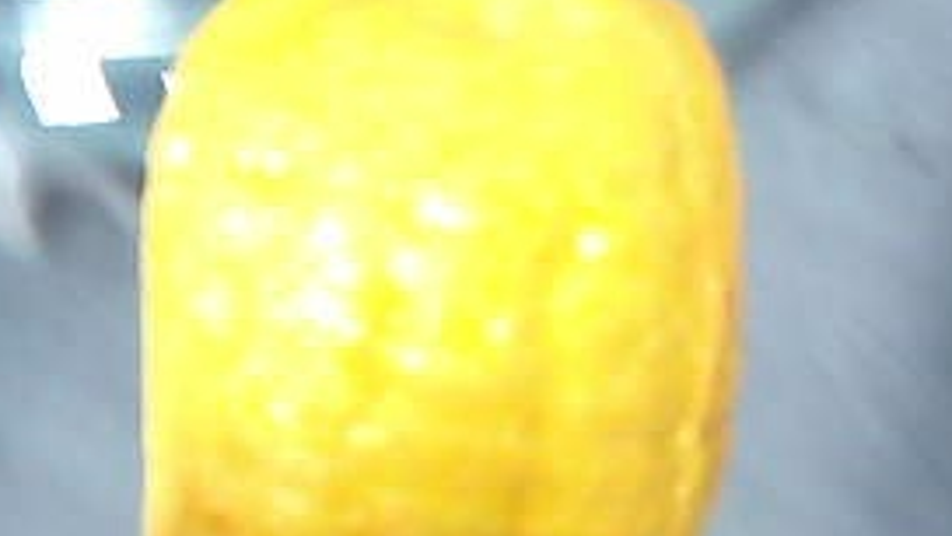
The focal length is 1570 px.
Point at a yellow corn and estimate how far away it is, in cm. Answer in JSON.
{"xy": [428, 534], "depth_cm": 9.2}
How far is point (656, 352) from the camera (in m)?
0.092
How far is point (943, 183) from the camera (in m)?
0.325
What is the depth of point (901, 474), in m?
0.321
